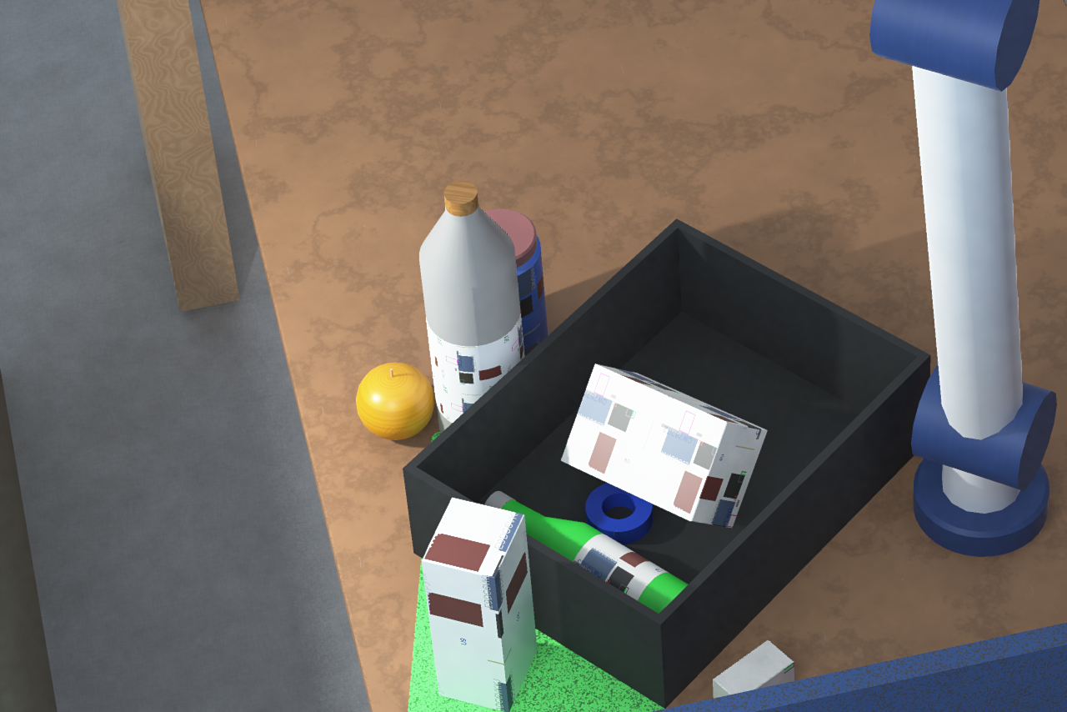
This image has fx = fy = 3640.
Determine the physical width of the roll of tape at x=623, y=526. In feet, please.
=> 0.2 ft.
